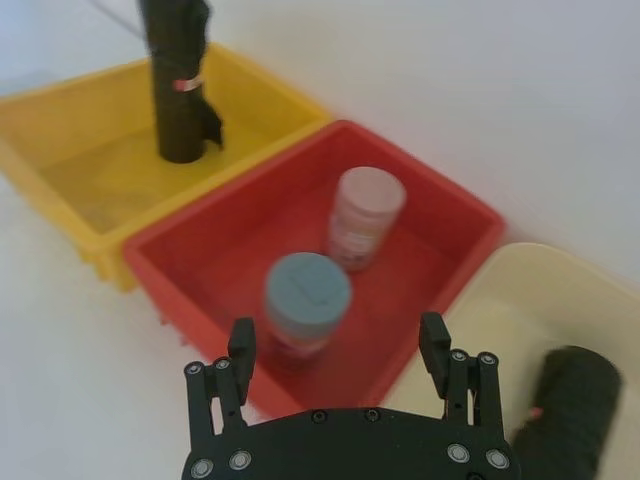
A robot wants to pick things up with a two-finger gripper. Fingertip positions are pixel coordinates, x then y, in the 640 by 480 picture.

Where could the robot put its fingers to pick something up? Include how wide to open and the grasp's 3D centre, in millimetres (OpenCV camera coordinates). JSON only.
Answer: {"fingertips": [[247, 295], [355, 325]], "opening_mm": 71, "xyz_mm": [-13, 45, 251]}

